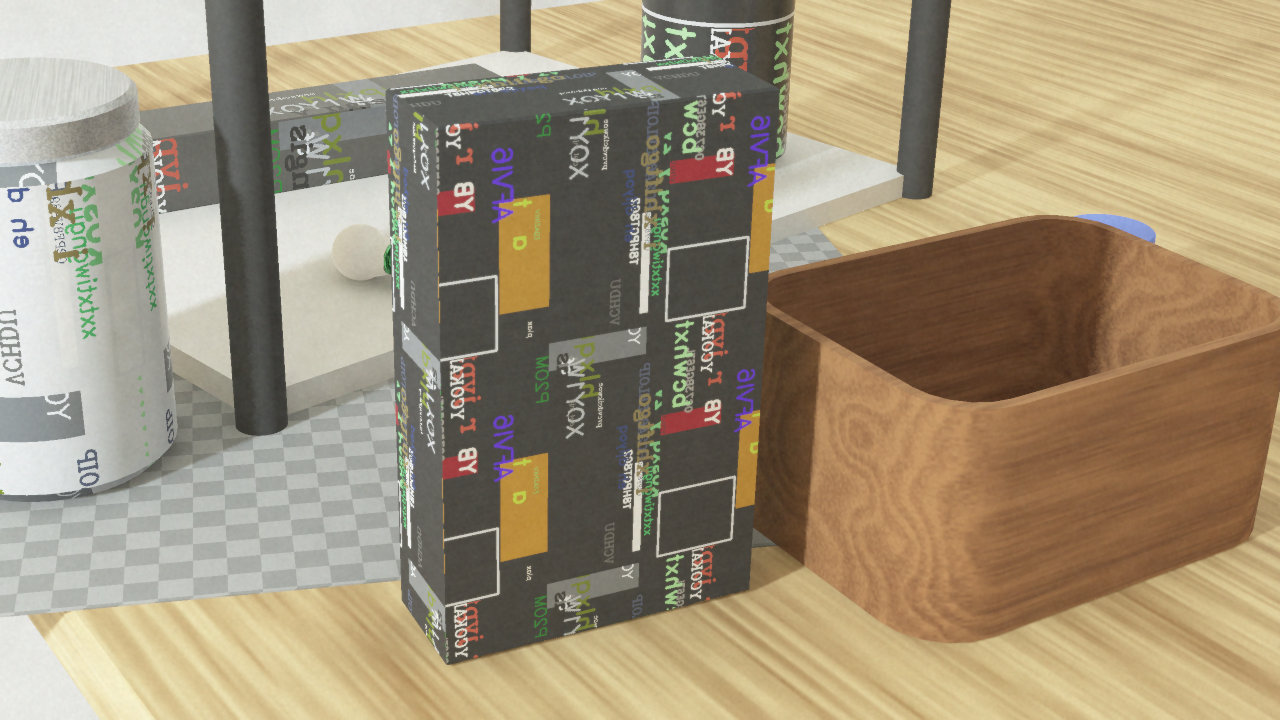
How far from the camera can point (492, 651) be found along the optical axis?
545mm

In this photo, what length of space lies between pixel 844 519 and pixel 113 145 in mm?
266

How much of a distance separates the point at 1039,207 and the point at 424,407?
49.7cm

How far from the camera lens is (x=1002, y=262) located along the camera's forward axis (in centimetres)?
67.3

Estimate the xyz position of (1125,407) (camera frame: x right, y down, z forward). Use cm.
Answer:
(14.9, 1.5, 55.6)

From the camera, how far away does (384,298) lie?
30.05 inches

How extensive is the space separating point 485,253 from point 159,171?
15.60 inches

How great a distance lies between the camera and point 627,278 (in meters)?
0.515

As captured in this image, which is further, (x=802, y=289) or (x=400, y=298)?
(x=802, y=289)

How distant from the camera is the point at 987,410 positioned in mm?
526

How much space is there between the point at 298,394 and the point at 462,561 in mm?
185

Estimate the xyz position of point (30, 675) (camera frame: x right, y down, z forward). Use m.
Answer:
(-0.450, 0.233, 1.342)

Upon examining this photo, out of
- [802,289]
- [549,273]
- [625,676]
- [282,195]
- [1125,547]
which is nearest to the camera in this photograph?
[549,273]

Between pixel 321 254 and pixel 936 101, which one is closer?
pixel 321 254

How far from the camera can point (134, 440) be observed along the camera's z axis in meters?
0.627

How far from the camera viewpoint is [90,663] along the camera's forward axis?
552 millimetres

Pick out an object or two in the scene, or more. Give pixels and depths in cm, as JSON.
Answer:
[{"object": "bulb", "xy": [362, 252], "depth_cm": 76.6}]

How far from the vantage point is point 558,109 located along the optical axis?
48.8 cm
